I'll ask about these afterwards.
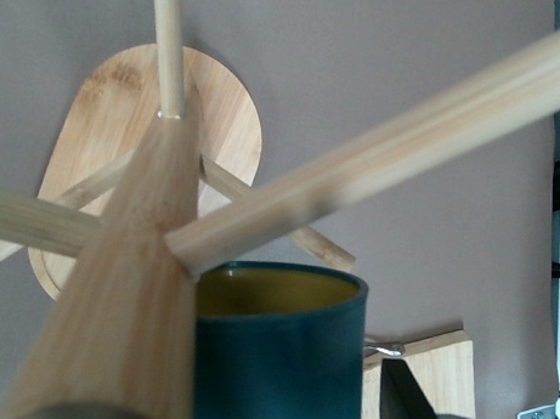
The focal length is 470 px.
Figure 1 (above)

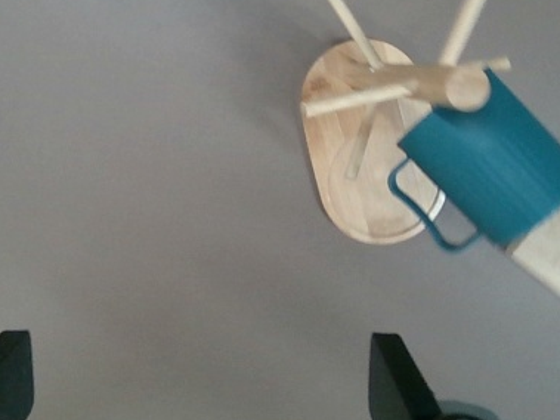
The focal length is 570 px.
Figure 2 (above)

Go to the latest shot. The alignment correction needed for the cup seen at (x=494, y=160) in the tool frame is 16.8 centimeters to the right and 3.9 centimeters up.
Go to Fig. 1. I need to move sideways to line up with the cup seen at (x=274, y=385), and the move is 1.1 centimeters to the right.
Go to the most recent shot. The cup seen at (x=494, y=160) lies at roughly 35.0 centimeters from the camera.
